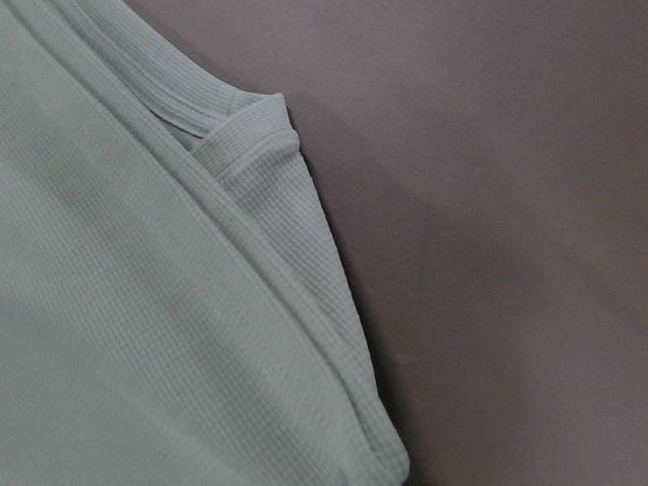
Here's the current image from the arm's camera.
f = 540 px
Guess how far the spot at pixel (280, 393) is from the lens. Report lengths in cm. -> roughly 18.9 cm
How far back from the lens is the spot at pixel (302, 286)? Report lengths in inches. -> roughly 7.7 in
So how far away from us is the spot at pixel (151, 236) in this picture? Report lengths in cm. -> roughly 21.1 cm
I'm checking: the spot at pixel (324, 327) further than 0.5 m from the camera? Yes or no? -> no
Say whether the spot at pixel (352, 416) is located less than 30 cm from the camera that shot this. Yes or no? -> yes
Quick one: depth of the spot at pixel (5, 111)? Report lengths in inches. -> roughly 9.2 in
